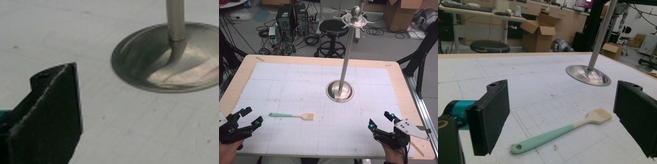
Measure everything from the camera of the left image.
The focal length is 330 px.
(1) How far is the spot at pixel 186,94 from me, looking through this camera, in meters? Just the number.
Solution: 0.297
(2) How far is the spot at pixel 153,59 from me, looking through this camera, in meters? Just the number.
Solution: 0.344
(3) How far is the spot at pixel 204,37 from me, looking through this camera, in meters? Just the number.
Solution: 0.363
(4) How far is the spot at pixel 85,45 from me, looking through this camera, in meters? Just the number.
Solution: 0.408
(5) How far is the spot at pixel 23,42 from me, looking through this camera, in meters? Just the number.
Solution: 0.443
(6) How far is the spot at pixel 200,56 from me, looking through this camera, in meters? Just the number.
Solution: 0.331
